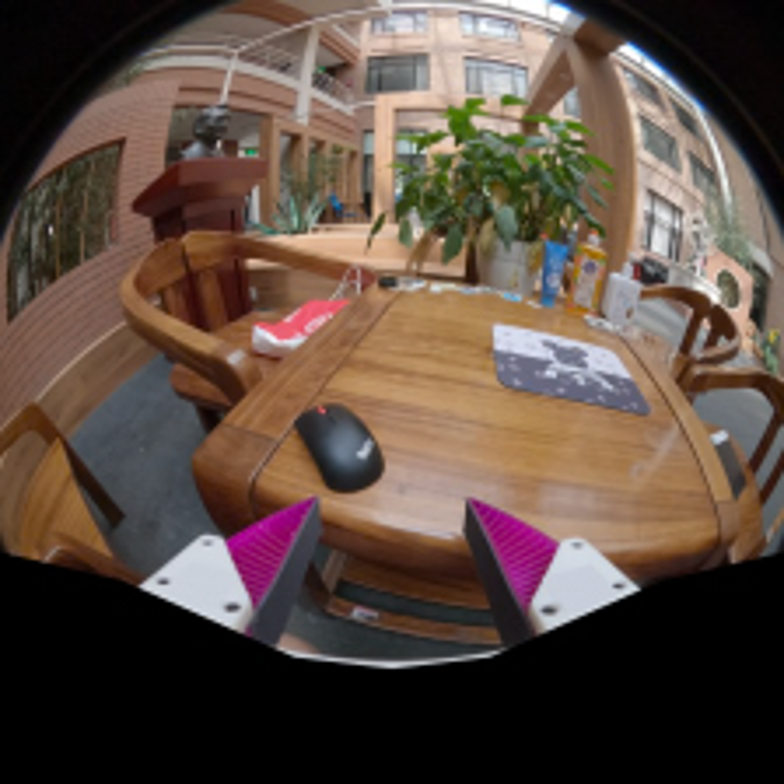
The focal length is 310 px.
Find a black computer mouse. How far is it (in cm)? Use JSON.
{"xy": [341, 446], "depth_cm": 24.5}
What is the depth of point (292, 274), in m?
1.891
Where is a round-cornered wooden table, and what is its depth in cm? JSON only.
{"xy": [474, 393], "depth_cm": 35.3}
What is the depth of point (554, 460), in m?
0.264
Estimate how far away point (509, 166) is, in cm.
86.1
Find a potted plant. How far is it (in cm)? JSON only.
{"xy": [484, 183], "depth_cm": 86.2}
